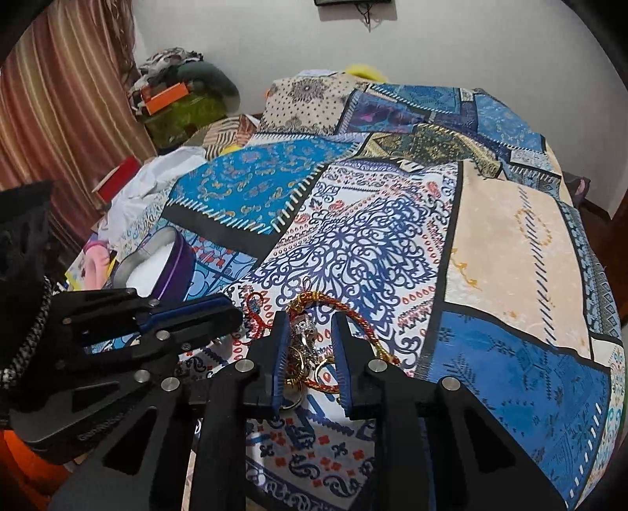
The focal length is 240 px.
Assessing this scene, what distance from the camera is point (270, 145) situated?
0.37 m

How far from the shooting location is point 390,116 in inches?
19.25

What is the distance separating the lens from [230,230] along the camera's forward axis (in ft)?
0.86

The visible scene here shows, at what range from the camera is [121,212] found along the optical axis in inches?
24.67

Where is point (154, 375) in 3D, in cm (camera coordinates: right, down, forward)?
(-6.0, 4.6, 7.4)

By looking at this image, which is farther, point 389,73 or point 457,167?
point 389,73

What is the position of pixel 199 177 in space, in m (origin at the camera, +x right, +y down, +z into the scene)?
(-0.154, -0.120, 0.315)

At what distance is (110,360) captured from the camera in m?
0.07

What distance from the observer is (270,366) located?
8.0cm

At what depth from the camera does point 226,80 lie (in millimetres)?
1216

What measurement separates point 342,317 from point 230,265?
147 millimetres

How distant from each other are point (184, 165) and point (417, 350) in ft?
3.09

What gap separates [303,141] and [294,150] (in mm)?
38

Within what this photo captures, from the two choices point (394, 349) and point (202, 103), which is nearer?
point (394, 349)

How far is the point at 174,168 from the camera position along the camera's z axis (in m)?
0.78

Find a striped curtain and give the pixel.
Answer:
(67,98)

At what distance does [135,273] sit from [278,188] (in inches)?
7.62

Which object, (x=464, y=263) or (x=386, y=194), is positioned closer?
(x=464, y=263)
